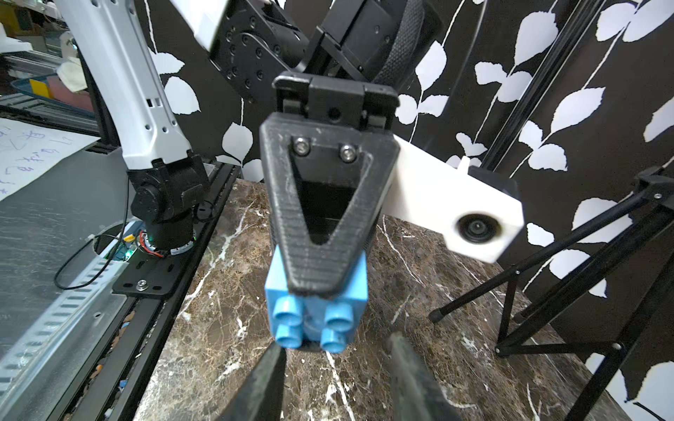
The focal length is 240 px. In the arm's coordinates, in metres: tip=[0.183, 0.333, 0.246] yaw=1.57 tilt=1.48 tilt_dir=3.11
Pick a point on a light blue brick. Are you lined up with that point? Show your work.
Light blue brick: pixel (331, 319)
Spot straight below the gripper: (335, 351)
Gap right in the image ≈ -0.010 m
Gap up in the image ≈ -0.006 m, after correcting for the viewing angle (in raw pixels, the point is above the landing spot)
Image right, in the arm's axes = (cos(yaw), sin(yaw)) = (cos(1.57), sin(1.57)) = (0.001, 1.000)
Image up, in the arm's axes = (-sin(yaw), cos(yaw)) = (-1.000, 0.001)
Move = gap right · image right + gap up · image up = -0.010 · (0.001, 1.000) + (-0.006) · (-1.000, 0.001) = (0.006, -0.010) m
New position = tip + move = (0.183, 0.333) + (0.006, -0.010) = (0.189, 0.323) m
Distance to move = √(0.006² + (-0.010)²) = 0.012 m
Lined up (within 0.02 m)? 0.012 < 0.02, so yes
